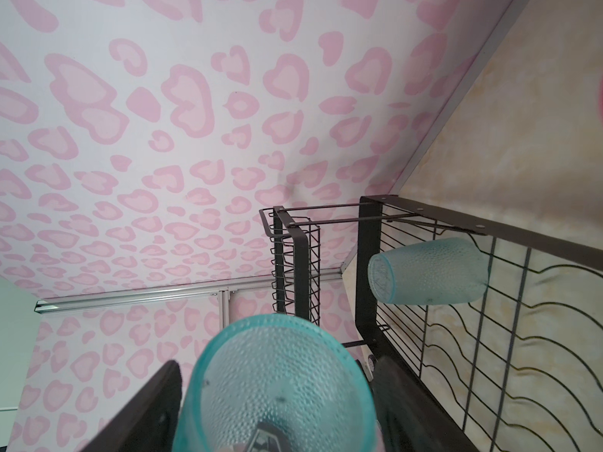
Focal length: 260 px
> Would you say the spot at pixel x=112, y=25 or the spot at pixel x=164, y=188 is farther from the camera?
The spot at pixel x=164, y=188 lies farther out.
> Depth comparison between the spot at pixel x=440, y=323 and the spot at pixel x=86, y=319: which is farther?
The more distant is the spot at pixel x=86, y=319.
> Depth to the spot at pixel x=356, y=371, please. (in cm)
Close to 9.2 cm.
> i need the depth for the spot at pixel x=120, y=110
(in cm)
Close to 32.9 cm.
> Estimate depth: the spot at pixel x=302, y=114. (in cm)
38.9 cm.
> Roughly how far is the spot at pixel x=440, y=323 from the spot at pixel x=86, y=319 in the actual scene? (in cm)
Roughly 93.0 cm.
